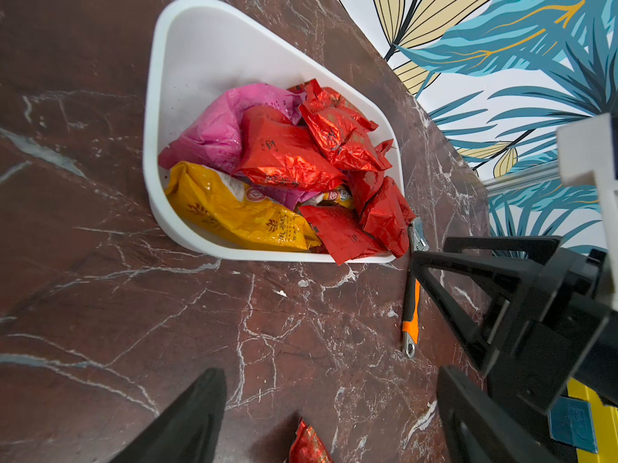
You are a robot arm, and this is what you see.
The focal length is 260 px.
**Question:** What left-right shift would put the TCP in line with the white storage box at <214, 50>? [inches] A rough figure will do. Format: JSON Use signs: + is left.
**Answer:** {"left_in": 3}

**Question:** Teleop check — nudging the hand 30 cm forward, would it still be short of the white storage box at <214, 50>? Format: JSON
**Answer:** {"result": false}

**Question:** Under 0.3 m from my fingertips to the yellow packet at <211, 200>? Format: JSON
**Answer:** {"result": true}

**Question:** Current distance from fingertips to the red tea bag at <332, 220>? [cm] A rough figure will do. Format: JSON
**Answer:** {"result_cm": 13}

